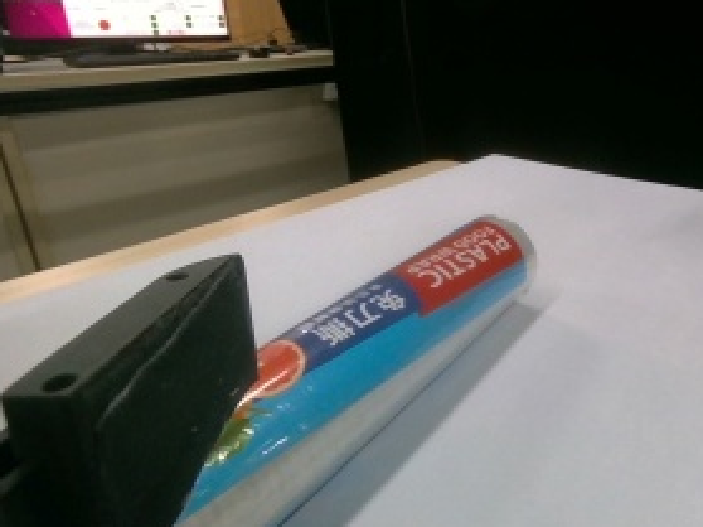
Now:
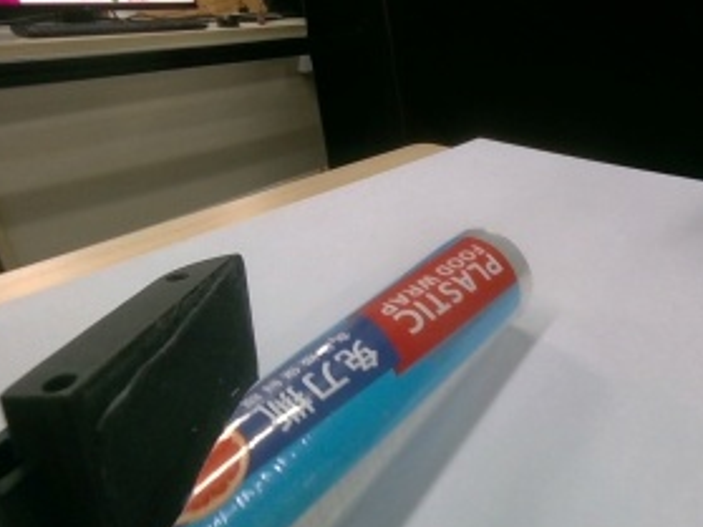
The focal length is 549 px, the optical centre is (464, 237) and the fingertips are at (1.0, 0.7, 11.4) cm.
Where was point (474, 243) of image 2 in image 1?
[486, 225]
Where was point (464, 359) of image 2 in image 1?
[477, 315]
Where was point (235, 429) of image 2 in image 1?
[293, 343]
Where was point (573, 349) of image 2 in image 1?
[575, 321]
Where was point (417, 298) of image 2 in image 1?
[436, 263]
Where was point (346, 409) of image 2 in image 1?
[380, 337]
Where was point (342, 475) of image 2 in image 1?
[377, 386]
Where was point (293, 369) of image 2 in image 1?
[337, 308]
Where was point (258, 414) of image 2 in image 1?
[311, 334]
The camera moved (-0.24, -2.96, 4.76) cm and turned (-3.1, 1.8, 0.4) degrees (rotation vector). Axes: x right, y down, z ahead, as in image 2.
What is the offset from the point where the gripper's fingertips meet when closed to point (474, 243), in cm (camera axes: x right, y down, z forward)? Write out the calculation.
Match in image 1: (486, 225)
Lens distortion: small
Without the rotation = (486, 225) rotated by (3.1, -1.8, -0.4) degrees = (469, 195)
Shift in y = 195 - 243 = -48 px
Pixels from centre = 195 - 237 = -42 px
Depth = (focal length * move down - pixels from centre * move ahead) / shift = (549 * (-2.96) - (-42) * 4.76) / (-48) = (-1625.04 - (-199.92)) / (-48) = -1425.12 / (-48) = 29.7 cm
Right of the camera = (x - centre x) * depth / focal length = (474 - 464) * 29.7 / 549 = 0.5 cm
Down from the camera = (y - centre y) * depth / focal length = (243 - 237) * 29.7 / 549 = 0.3 cm
From the fingertips = (right, down, depth) - fingertips = (0.5, 0.3, 29.7) - (1.0, 0.7, 11.4) = (-0.5, -0.4, 18.3) cm
Between the fingers? no
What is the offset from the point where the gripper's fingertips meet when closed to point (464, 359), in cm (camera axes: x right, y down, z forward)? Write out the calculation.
Match in image 1: (477, 315)
Lens distortion: small
Without the rotation = (477, 315) rotated by (3.1, -1.8, -0.4) degrees = (460, 285)
Shift in y = 285 - 359 = -74 px
Pixels from centre = 285 - 237 = 48 px
Depth = (focal length * move down - pixels from centre * move ahead) / shift = (549 * (-2.96) - 48 * 4.76) / (-74) = (-1625.04 - 228.48) / (-74) = -1853.52 / (-74) = 25.0 cm
Right of the camera = (x - centre x) * depth / focal length = (464 - 464) * 25.0 / 549 = 0.0 cm
Down from the camera = (y - centre y) * depth / focal length = (359 - 237) * 25.0 / 549 = 5.6 cm
From the fingertips = (right, down, depth) - fingertips = (0.0, 5.6, 25.0) - (1.0, 0.7, 11.4) = (-1.0, 4.9, 13.6) cm
Between the fingers? no
